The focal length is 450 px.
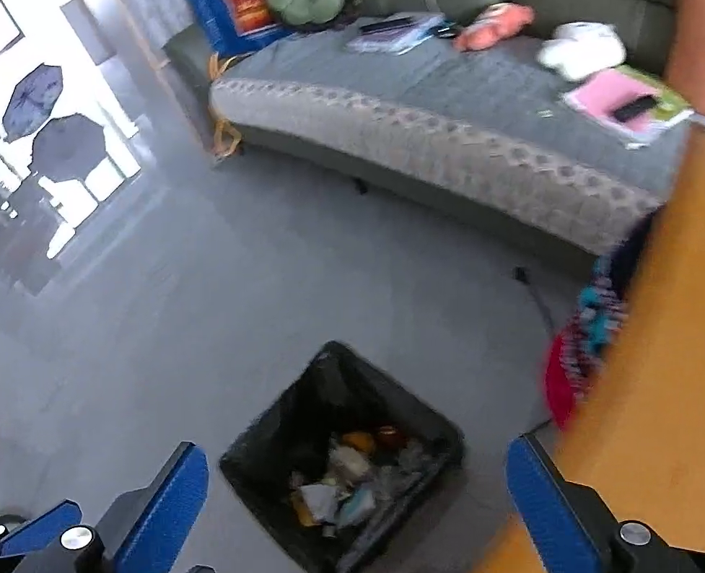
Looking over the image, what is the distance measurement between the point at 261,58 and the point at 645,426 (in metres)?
1.441

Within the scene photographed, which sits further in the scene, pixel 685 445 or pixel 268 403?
pixel 268 403

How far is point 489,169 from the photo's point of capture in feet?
2.591

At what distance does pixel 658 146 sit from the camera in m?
0.656

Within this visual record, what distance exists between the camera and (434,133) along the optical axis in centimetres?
84.2

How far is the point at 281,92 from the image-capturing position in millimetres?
1113

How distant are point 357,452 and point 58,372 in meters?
1.214

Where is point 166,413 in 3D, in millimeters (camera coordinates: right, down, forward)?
(-521, 343, 1115)

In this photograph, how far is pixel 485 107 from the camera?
0.825 meters

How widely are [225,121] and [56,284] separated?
1.109m

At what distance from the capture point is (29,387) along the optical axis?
4.481ft

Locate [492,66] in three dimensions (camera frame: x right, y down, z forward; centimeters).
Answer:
(32.6, -52.8, 91.9)

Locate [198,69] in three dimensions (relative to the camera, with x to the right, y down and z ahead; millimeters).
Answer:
(-539, -774, 1358)

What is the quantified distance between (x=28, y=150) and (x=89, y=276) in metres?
2.780

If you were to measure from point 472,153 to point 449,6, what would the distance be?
0.679 metres

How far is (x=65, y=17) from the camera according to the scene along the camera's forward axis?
3275 mm

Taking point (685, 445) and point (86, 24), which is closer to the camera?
point (685, 445)

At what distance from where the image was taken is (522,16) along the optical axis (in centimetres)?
96.7

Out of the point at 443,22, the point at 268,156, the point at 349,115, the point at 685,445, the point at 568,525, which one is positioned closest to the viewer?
the point at 568,525

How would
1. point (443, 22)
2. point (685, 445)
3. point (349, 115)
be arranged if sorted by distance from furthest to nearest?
point (443, 22) > point (349, 115) > point (685, 445)

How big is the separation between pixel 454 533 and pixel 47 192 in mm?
3159

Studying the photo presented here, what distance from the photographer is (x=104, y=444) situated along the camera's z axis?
111.0cm

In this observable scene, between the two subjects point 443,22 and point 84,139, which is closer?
point 443,22
